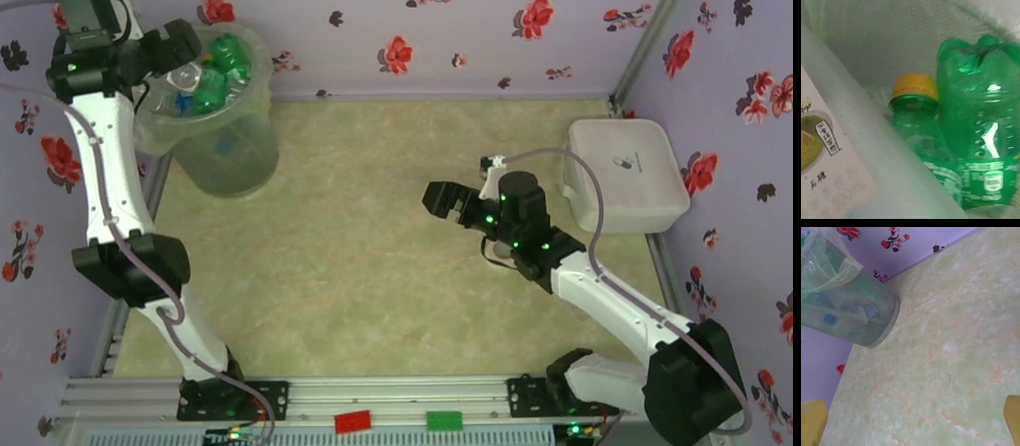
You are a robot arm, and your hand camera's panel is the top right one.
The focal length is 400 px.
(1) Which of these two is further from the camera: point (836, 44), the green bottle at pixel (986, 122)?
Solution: Point (836, 44), I'd say.
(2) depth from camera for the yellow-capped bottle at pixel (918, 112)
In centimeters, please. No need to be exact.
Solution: 24 centimeters, roughly.
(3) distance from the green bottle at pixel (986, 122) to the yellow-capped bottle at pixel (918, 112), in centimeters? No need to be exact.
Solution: Somewhere around 4 centimeters.
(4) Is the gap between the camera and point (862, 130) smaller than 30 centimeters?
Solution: yes
